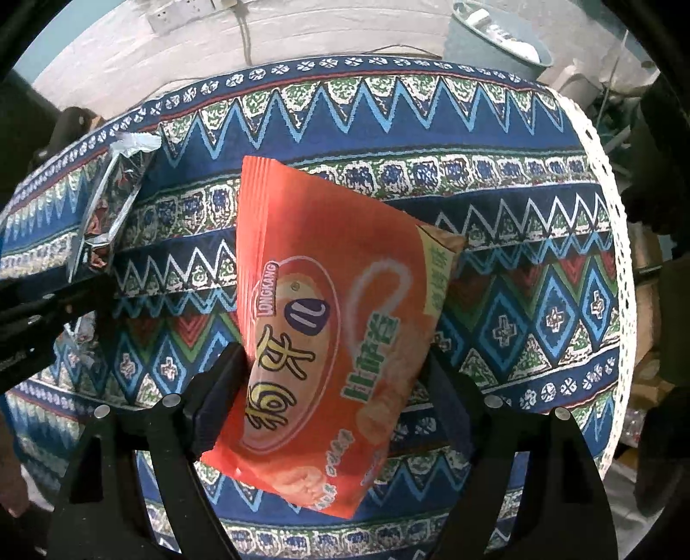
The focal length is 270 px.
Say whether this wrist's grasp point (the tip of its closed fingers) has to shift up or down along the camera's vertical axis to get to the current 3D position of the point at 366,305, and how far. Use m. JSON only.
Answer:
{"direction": "up", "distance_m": 0.027}

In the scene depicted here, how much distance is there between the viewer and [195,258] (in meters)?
0.13

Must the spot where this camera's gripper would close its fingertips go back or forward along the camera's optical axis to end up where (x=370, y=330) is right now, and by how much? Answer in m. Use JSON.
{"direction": "back", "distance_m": 0.036}

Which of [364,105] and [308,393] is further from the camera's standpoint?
[364,105]

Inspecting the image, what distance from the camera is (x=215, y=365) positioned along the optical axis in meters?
0.09

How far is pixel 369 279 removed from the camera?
9.4cm

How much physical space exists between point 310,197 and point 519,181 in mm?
115

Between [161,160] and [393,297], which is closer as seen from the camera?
[393,297]

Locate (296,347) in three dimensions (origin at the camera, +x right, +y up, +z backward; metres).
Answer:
(-0.013, -0.024, -0.091)

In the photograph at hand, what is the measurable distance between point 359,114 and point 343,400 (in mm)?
137

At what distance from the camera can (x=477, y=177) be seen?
11.8 cm

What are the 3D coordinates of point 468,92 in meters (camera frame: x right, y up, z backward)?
(0.080, 0.112, -0.115)

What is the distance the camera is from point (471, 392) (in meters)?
0.07

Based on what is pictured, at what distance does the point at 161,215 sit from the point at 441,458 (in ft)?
0.68

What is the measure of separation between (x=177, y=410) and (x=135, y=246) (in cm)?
11.6

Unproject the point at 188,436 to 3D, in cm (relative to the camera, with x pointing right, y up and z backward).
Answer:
(-4.3, -4.6, -5.9)

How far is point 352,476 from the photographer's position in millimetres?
85

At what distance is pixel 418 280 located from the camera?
9.7cm

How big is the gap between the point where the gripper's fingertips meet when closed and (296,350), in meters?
0.04

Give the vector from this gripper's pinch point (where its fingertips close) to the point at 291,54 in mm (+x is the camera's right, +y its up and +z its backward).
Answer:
(-119, 651, -392)

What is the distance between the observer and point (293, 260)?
9.3cm

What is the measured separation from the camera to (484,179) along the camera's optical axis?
11.8 centimetres

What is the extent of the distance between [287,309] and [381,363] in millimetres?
39

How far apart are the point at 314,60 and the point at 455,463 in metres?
0.24
